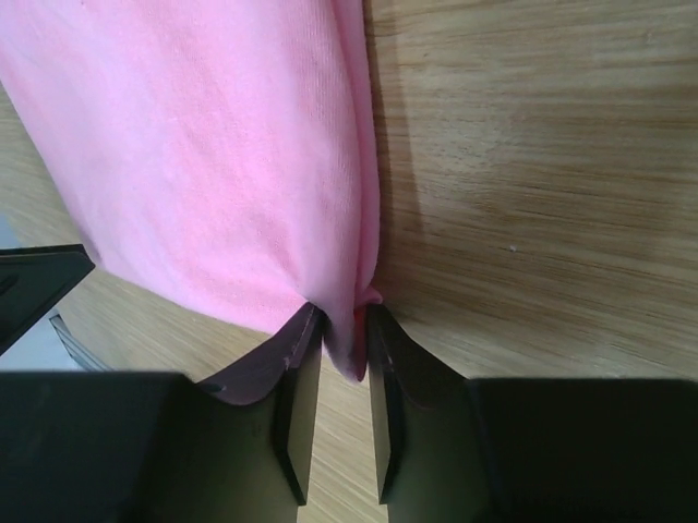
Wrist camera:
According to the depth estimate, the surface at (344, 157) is 4.4 in from the camera.
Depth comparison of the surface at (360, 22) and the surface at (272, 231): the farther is the surface at (272, 231).
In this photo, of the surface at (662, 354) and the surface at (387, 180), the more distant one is the surface at (387, 180).
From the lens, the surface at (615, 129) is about 3.2 in away.
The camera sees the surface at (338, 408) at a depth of 8.0 in.
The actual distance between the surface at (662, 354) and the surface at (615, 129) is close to 2.0 in.
